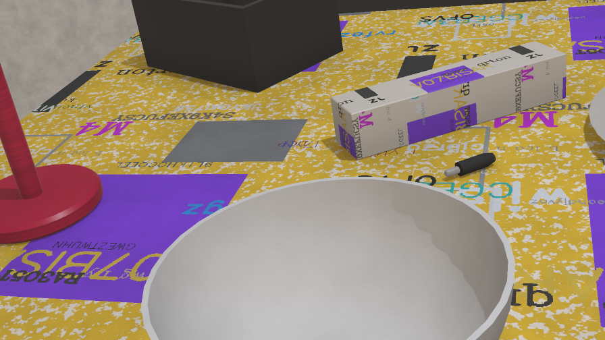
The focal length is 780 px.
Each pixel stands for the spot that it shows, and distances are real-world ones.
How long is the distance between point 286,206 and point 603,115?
0.936ft

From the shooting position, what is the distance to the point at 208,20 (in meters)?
0.776

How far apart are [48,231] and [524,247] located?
13.11 inches

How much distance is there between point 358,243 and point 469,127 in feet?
0.757

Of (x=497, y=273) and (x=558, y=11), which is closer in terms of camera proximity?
(x=497, y=273)

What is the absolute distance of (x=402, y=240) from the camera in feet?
1.415

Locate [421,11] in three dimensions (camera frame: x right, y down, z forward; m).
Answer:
(0.142, -0.189, 0.932)

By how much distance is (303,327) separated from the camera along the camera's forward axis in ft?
1.405

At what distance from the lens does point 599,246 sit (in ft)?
1.529

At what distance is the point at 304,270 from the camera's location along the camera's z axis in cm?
44.2

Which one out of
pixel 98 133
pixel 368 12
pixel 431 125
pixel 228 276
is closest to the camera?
pixel 228 276

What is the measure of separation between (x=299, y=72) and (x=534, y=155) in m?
0.300

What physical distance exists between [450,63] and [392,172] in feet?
0.740

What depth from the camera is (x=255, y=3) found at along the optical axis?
2.430 ft

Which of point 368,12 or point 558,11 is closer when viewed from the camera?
point 558,11

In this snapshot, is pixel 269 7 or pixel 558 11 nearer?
pixel 269 7

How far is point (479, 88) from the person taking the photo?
62.3 cm

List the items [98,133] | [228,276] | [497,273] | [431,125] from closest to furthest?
1. [497,273]
2. [228,276]
3. [431,125]
4. [98,133]

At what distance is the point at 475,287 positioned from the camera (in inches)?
15.30

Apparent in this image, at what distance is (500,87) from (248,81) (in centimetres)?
25.7

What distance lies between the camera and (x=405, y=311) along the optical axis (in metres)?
0.421

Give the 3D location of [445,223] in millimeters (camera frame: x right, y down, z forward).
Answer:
(75, 28, 411)

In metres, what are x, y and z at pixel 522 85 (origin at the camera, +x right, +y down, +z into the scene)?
(0.179, -0.069, 0.636)
